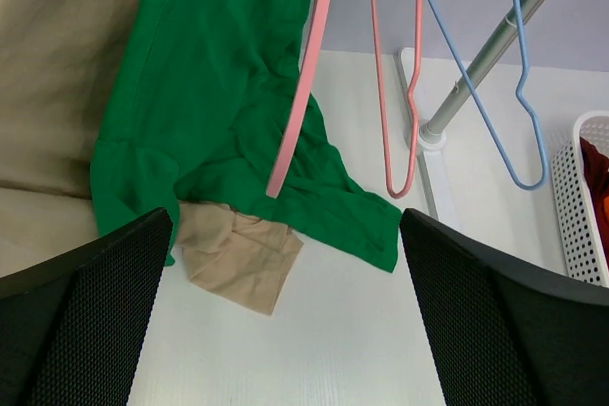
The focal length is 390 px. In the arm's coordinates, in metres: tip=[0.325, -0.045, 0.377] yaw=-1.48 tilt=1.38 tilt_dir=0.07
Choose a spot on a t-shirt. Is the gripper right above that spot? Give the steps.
T-shirt: pixel (195, 120)
Going straight down, the gripper lands at: (249, 334)
Gap right in the picture ≈ -0.068 m
Gap up in the picture ≈ 0.157 m
Picture right, in the arm's axes = (cos(yaw), sin(yaw)) = (cos(-1.48), sin(-1.48)) = (0.091, -0.996)
Picture up, in the arm's axes = (-sin(yaw), cos(yaw)) = (0.996, 0.091)
Move = gap right × picture right + gap up × picture up = -0.068 × (0.091, -0.996) + 0.157 × (0.996, 0.091) = (0.150, 0.082) m
Goal = tip + move = (0.325, -0.045) + (0.150, 0.082) = (0.475, 0.037) m
Distance to move = √(0.150² + 0.082²) = 0.171 m
Lined up (within 0.02 m)? 0.171 ≥ 0.02, so no
